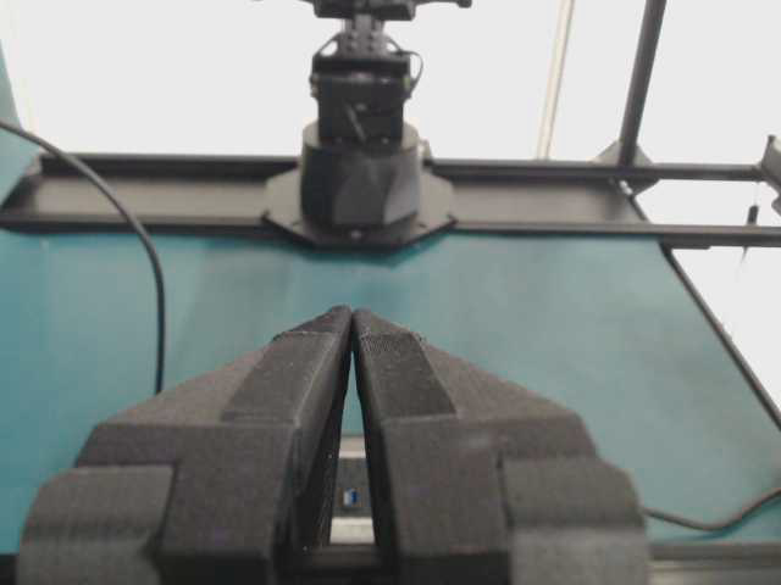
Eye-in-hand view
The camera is 39.2 cm above the table.
